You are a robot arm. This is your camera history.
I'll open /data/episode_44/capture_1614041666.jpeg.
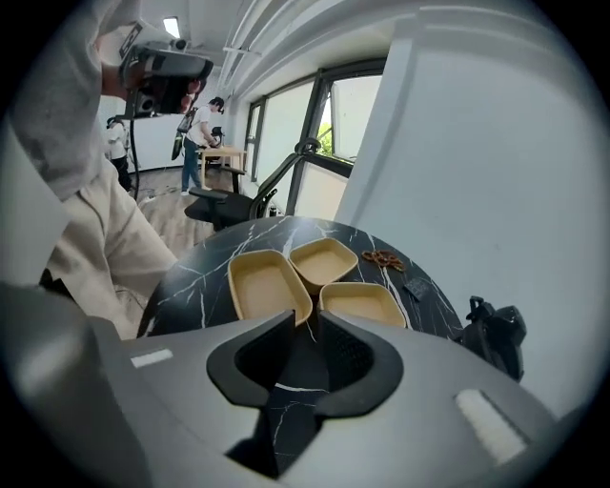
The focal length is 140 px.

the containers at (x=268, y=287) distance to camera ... 280 millimeters
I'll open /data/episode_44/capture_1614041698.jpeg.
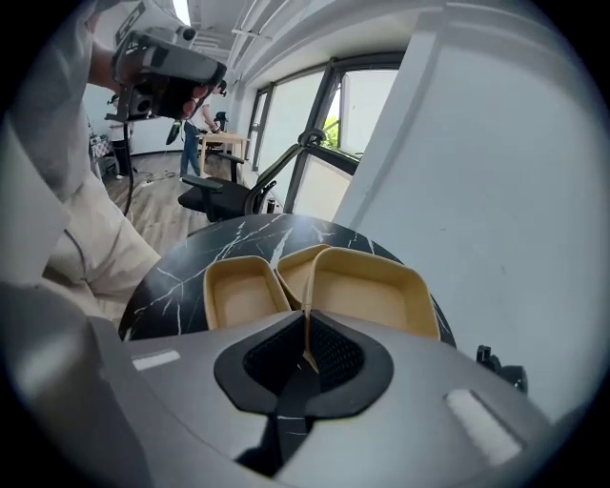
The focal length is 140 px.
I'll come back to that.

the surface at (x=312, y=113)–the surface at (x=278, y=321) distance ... 1588 millimeters
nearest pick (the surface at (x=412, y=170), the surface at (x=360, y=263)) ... the surface at (x=360, y=263)
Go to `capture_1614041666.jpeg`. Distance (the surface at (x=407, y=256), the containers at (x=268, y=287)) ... 551 millimeters
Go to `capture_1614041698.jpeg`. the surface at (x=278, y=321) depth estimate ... 87 millimeters
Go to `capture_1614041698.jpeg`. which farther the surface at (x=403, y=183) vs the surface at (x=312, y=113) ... the surface at (x=312, y=113)
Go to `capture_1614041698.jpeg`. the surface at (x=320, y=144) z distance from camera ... 911 millimeters
